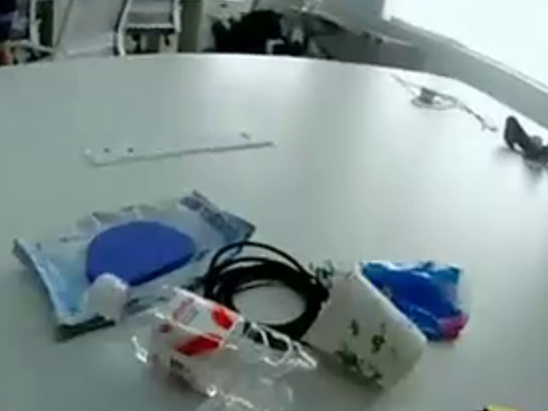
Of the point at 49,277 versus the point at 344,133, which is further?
the point at 344,133

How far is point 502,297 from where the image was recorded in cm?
46.9

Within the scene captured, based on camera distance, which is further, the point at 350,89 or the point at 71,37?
the point at 71,37

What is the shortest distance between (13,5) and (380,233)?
2.523 meters

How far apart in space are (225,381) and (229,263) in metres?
0.145

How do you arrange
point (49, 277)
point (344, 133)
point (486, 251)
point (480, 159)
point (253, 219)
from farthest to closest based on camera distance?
point (480, 159) → point (344, 133) → point (486, 251) → point (253, 219) → point (49, 277)

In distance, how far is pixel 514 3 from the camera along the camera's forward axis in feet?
6.615

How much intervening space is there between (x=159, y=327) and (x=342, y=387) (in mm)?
154

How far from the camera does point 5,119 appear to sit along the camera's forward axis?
0.602 meters

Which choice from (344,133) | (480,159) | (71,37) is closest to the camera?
(344,133)

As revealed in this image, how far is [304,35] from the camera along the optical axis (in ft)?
9.655

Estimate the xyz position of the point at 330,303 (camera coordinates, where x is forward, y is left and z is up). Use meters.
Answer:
(0.324, -0.045, -0.076)

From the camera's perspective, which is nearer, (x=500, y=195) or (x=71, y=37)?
(x=500, y=195)

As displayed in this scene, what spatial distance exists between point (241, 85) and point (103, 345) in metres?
0.771

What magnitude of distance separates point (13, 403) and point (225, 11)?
346.2 cm

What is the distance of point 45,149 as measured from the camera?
1.769ft

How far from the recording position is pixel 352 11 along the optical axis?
118.51 inches

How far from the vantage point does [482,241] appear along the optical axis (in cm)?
58.1

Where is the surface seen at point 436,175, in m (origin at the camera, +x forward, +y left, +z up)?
(0.749, -0.302, 0.059)

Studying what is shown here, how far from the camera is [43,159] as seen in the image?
51.5 centimetres

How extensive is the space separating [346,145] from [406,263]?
334 mm

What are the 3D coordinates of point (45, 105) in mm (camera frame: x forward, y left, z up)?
(678, 409, 191)

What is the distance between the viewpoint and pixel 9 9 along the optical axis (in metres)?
1.956
